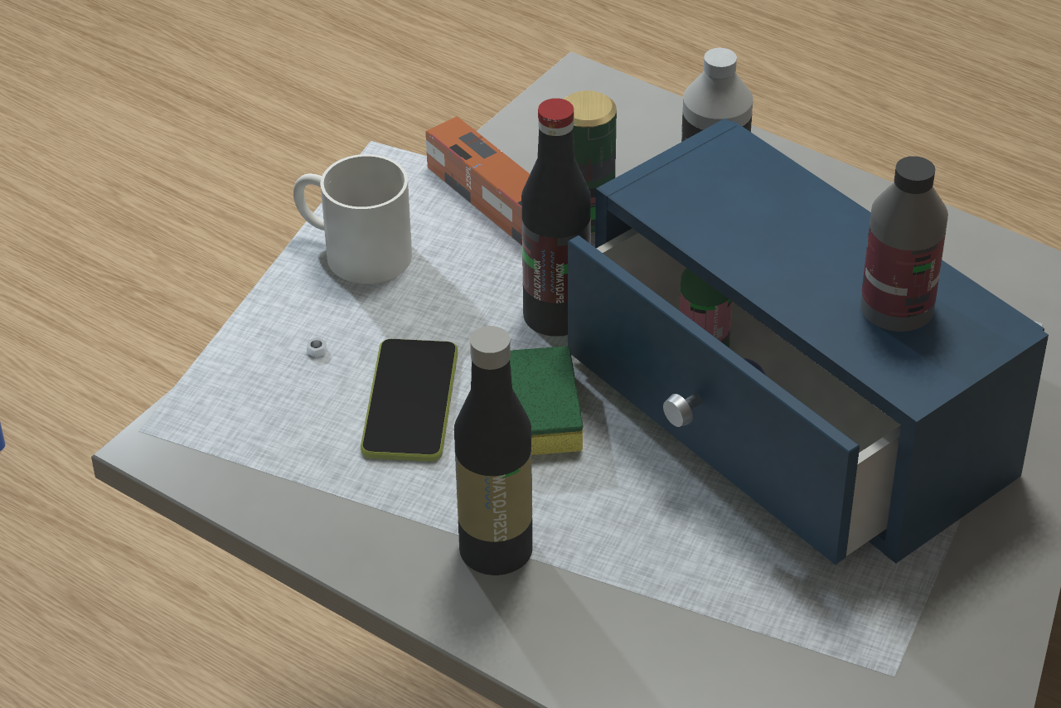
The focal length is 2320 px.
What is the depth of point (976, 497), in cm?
191.4
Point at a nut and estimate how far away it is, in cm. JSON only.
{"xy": [316, 344], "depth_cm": 207.2}
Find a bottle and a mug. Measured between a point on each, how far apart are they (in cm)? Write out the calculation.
Bottle: pixel (904, 249), depth: about 178.8 cm
Mug: pixel (362, 217), depth: about 208.3 cm
Offset across the image: about 44.0 cm
Depth offset = 208.3 - 178.8 = 29.5 cm
Total distance = sqrt(offset across the image^2 + depth offset^2) = sqrt(44.0^2 + 29.5^2) = 53.0 cm
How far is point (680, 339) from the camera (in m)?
1.888
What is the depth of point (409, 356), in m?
2.052
